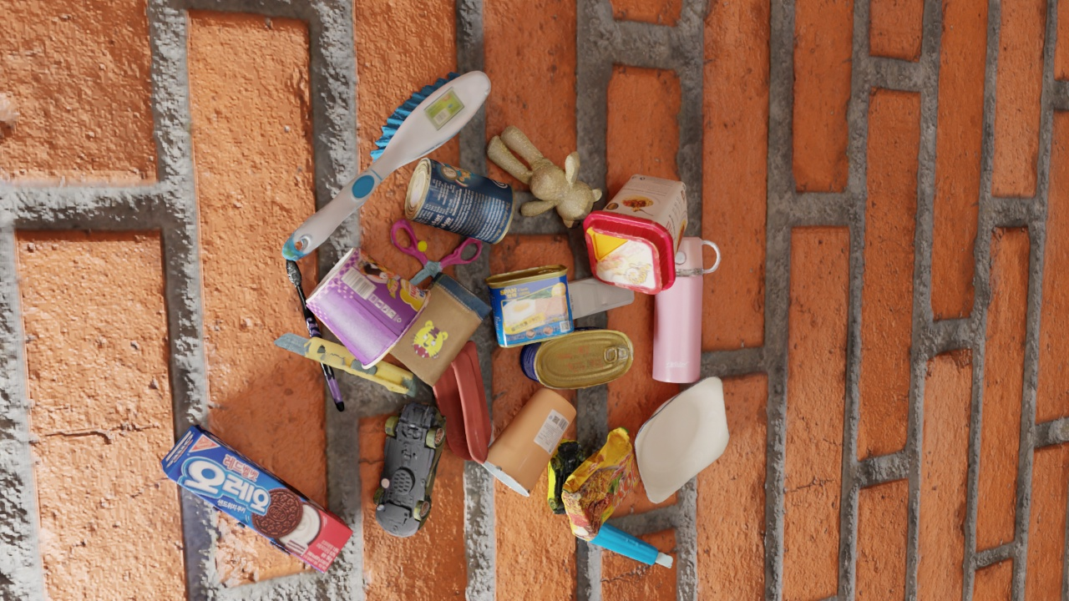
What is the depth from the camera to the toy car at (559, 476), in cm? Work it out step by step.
Edges: (577, 441), (550, 508)
Real size parallel to the image plane ~ 9.6 cm
Apparent size = sqrt((577 - 550)**2 + (508 - 441)**2) = 72 px
Focal length ~ 770 px
Depth = focal length * real size / apparent size = 770 * 9.6 / 72 = 102.7 cm
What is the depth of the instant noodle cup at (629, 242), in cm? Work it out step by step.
Edges: (636, 174), (636, 292)
Real size parallel to the image plane ~ 15.0 cm
Apparent size = 292 - 174 = 118 px
Depth = focal length * real size / apparent size = 770 * 15.0 / 118 = 97.9 cm
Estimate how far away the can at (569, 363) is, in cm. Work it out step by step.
Edges: (522, 371), (633, 346)
Real size parallel to the image plane ~ 14.7 cm
Apparent size = sqrt((633 - 522)**2 + (371 - 346)**2) = 114 px
Depth = focal length * real size / apparent size = 770 * 14.7 / 114 = 99.3 cm
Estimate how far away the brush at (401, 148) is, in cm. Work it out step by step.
Edges: (281, 252), (489, 81)
Real size parallel to the image plane ~ 29.3 cm
Apparent size = sqrt((489 - 281)**2 + (252 - 81)**2) = 269 px
Depth = focal length * real size / apparent size = 770 * 29.3 / 269 = 83.9 cm
